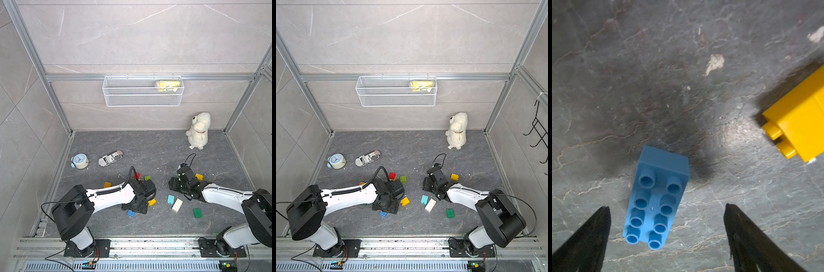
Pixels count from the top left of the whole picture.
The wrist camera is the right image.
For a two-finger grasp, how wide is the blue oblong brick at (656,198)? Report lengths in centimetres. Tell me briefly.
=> It's about 3.0 cm across.
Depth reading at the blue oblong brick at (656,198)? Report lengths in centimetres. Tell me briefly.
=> It's 9.5 cm away.
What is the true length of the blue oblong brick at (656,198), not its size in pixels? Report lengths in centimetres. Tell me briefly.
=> Somewhere around 6.5 cm.
